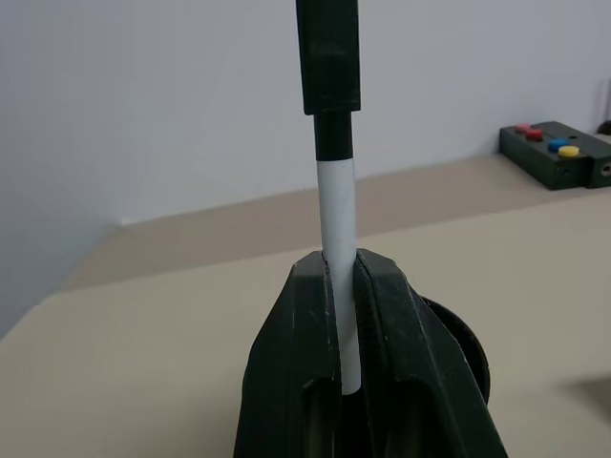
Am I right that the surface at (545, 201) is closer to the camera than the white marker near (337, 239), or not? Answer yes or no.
No.
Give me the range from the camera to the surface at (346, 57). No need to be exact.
8 cm.
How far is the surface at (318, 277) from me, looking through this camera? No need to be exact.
8 cm.
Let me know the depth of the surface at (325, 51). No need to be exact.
8 cm.
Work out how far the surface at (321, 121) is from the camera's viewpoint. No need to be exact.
8 cm.
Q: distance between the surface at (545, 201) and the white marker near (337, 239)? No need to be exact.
45 cm.
